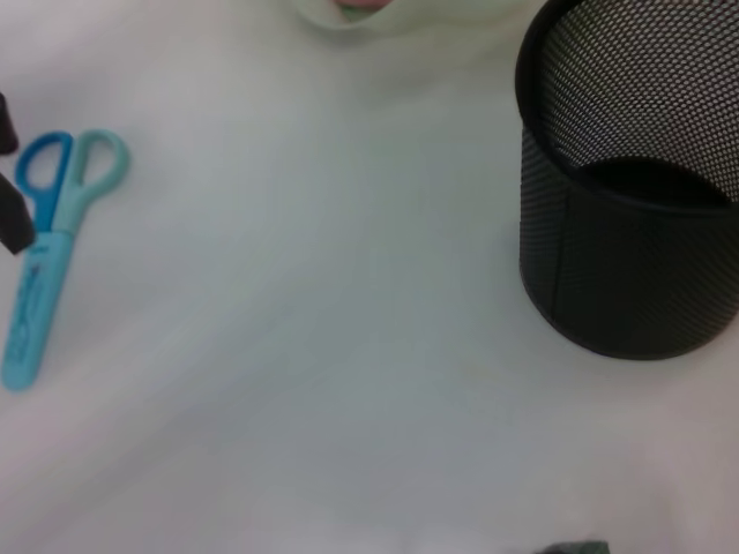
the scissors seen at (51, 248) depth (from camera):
30 cm.
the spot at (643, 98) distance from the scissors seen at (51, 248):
24 cm.
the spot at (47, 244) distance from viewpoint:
30 cm.
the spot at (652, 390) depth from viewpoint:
24 cm.
